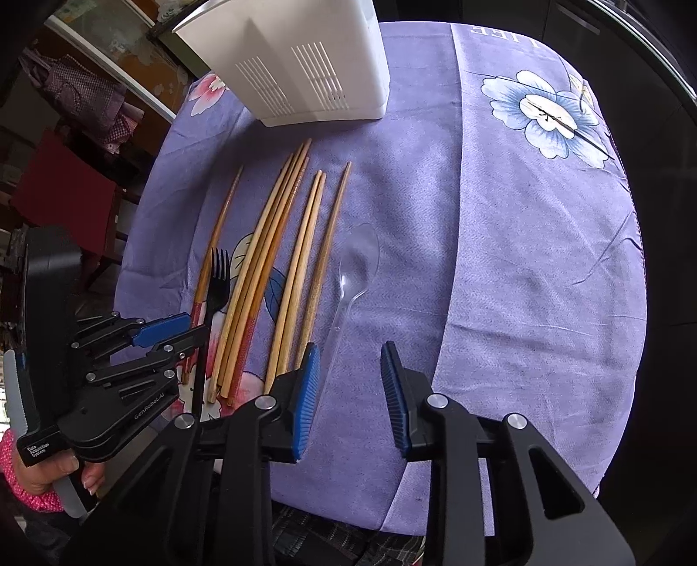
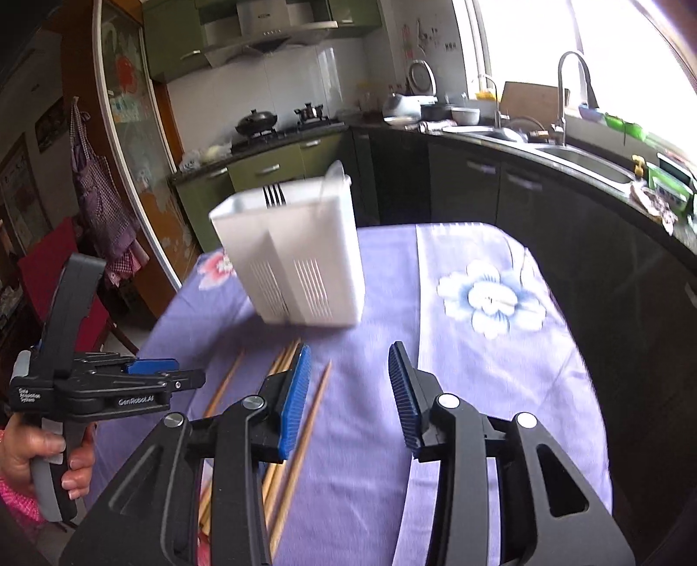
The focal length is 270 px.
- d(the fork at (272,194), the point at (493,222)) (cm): 79.2
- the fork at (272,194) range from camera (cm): 27.9
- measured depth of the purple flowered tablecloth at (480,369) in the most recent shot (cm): 23.4
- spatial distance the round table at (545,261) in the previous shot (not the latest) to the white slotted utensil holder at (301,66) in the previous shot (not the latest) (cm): 23.4
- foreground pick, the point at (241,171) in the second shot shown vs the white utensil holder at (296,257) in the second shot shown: white utensil holder at (296,257) in the second shot shown
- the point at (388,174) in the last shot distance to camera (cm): 143.9
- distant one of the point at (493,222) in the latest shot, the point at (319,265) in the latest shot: point at (493,222) in the latest shot
